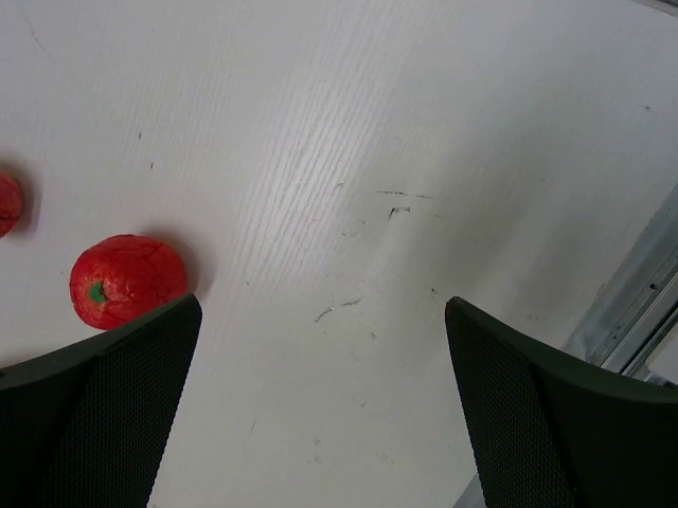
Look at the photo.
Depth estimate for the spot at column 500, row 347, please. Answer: 10 cm
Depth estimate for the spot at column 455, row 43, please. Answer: 22 cm
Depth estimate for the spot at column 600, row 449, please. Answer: 6 cm
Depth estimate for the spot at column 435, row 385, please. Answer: 27 cm
